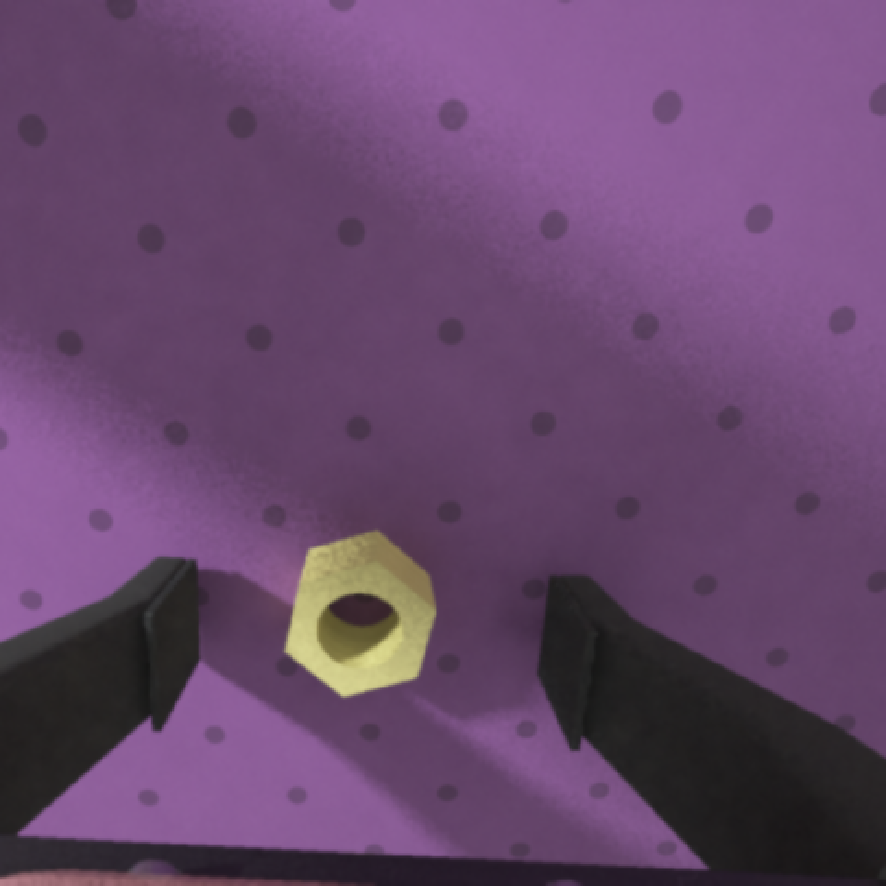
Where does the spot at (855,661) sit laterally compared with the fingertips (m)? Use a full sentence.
For the fingers to line up with the spot at (855,661), the hand should shift 0.106 meters right.
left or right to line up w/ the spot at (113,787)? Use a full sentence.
Relative to the end effector, the spot at (113,787) falls on the left.
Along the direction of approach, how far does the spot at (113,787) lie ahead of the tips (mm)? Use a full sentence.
Along where the gripper points, the separation between its tips and the spot at (113,787) is 5 millimeters.
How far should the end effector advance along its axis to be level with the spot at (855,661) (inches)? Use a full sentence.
Along the gripper's pointing direction, the spot at (855,661) lies ahead of the fingertips by 0.2 inches.
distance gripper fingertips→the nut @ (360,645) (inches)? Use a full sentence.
From the end effector fingertips to the nut @ (360,645) it is 0.2 inches.
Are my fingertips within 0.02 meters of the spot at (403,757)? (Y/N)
N.
